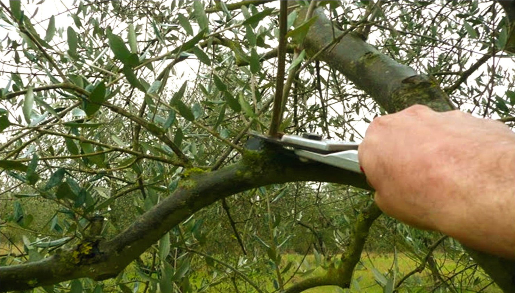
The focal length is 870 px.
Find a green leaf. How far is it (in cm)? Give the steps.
Position in the image: (53, 242)
Edges: (34, 245), (71, 238)
Size in pixels = √((71 - 34)² + (245 - 238)²) = 38 px
Actual size ≈ 5.4 cm
Distance from the camera = focal length × actual size / size in pixels = 870 × 5.4 / 38 = 123.6 cm
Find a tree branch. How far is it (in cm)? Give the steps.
Position in the image: (468, 73)
Edges: (446, 92), (494, 52)
Size in pixels = √((494 - 446)² + (92 - 52)²) = 62 px
Actual size ≈ 10.7 cm
Distance from the camera = focal length × actual size / size in pixels = 870 × 10.7 / 62 = 150.1 cm
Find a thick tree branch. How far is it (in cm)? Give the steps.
Position in the image: (373, 69)
Edges: (297, 18), (451, 109)
Size in pixels = √((451 - 297)² + (109 - 18)²) = 179 px
Actual size ≈ 26.3 cm
Distance from the camera = focal length × actual size / size in pixels = 870 × 26.3 / 179 = 127.8 cm
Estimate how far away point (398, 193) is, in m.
0.916
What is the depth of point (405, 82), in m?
1.191
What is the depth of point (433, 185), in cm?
88.6
